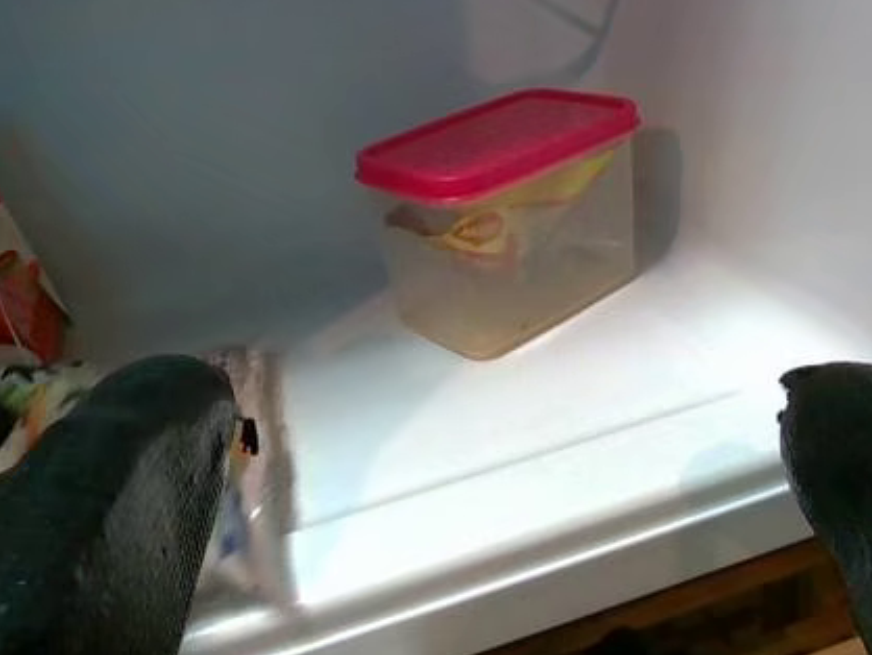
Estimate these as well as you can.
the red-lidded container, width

0.099 m

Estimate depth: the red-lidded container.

0.298 m

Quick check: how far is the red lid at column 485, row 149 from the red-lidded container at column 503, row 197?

0.019 m

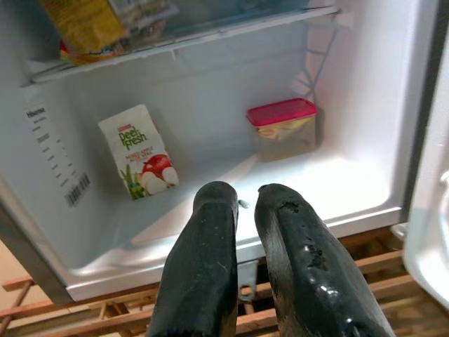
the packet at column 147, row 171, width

0.072 m

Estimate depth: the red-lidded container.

0.416 m

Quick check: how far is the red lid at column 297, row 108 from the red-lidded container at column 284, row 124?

0.040 m

